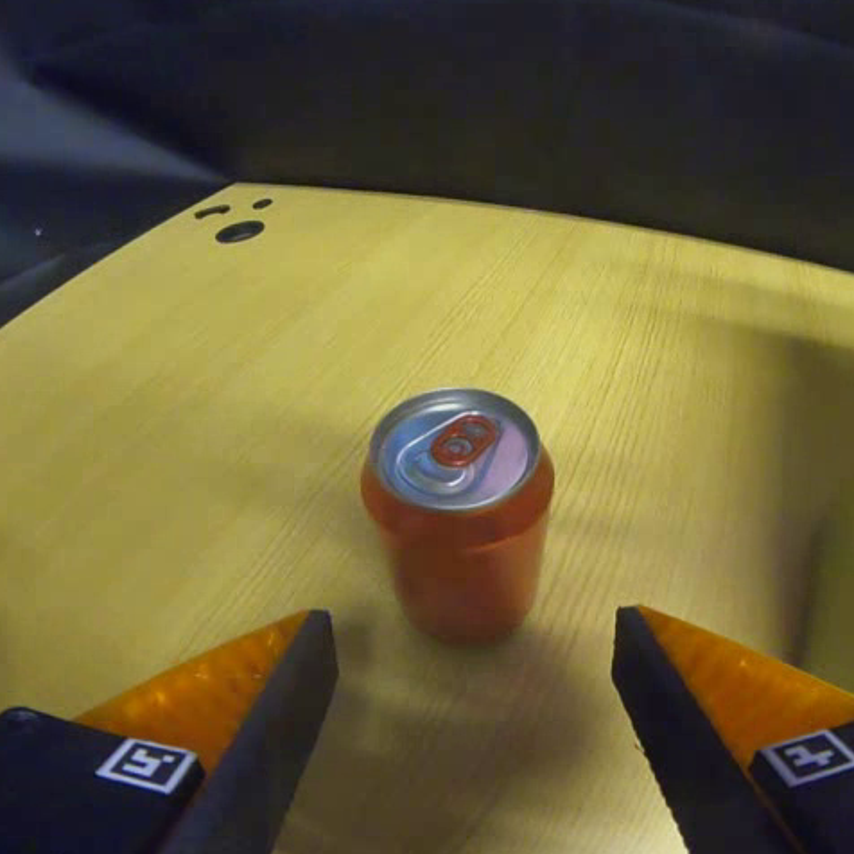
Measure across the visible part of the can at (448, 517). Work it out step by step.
Real span ≈ 5.5 cm
Edges: (372, 517), (548, 517)
Span in pixels = 548 - 372 = 176 px
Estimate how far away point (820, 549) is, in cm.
24.6
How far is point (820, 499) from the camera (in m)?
0.273
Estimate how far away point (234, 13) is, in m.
0.417
